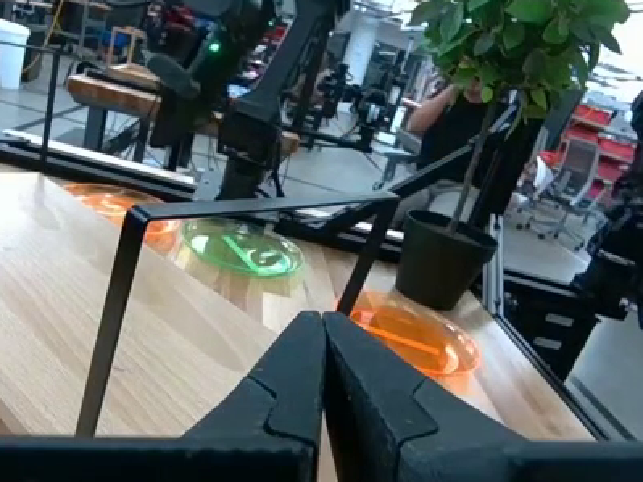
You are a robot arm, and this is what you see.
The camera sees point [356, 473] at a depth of 3 in.
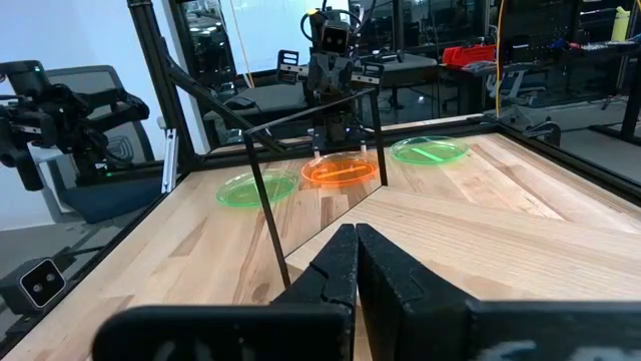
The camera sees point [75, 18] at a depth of 93 in.
